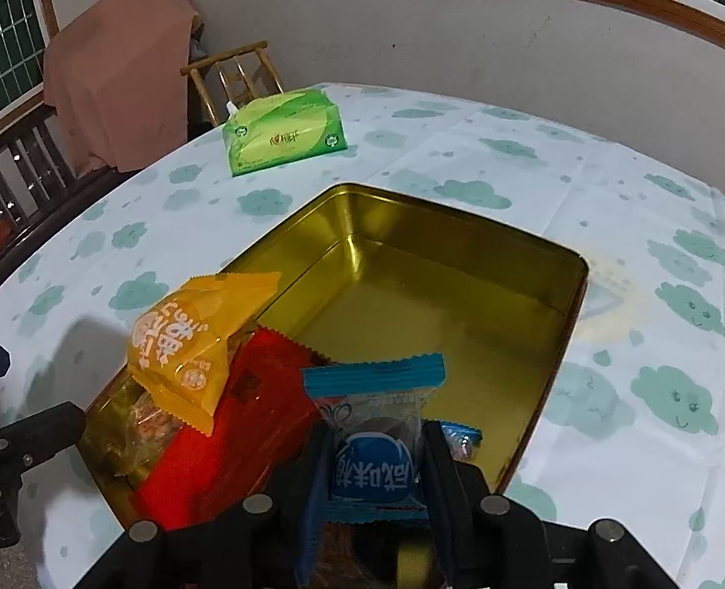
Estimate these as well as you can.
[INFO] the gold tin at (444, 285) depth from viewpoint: 24.5 cm
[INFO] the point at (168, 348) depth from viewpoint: 14.8 cm
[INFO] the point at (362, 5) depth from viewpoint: 113.4 cm
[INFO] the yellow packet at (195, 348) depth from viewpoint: 14.9 cm
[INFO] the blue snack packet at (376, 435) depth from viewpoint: 10.1 cm
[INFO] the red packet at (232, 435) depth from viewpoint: 13.9 cm
